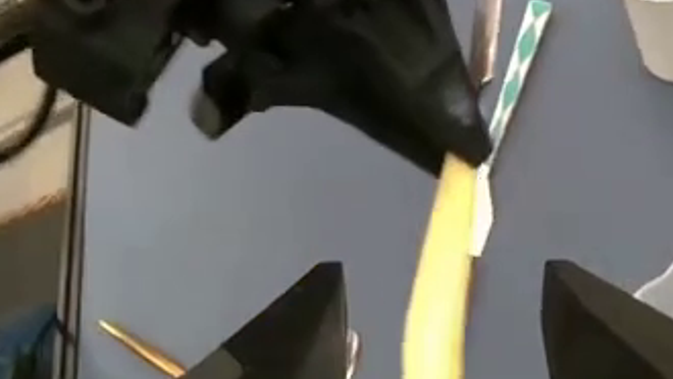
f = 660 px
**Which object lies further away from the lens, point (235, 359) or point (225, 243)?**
My answer is point (225, 243).

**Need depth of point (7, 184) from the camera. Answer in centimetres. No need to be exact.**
Depth: 198 cm.

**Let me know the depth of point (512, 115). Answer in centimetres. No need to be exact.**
40 cm or so.

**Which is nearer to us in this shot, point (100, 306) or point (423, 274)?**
Point (423, 274) is the nearer one.

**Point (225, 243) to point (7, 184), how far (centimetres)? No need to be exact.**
They're about 175 cm apart.

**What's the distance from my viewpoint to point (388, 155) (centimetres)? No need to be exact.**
The camera is 43 cm from point (388, 155).

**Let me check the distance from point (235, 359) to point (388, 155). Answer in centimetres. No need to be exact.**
Estimated: 37 cm.

